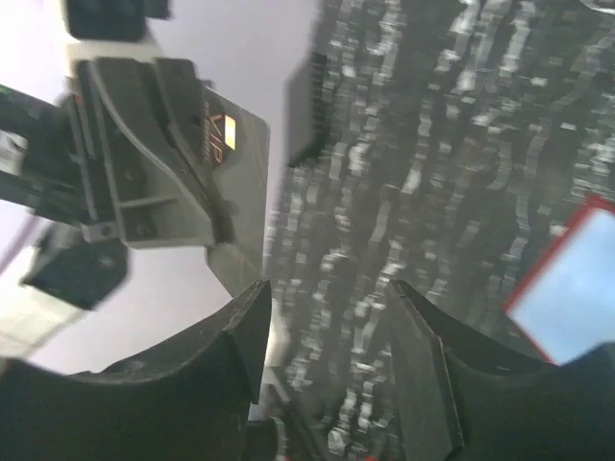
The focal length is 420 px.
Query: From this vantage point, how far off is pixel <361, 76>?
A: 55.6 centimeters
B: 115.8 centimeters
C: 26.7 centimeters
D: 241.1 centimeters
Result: A
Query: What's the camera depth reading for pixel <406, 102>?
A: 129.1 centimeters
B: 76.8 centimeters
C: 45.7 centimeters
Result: C
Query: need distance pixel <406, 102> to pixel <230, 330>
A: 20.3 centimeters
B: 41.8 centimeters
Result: B
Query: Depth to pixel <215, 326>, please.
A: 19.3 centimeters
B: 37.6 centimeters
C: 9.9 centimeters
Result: C
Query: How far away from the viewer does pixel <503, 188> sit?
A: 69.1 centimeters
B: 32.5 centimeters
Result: B
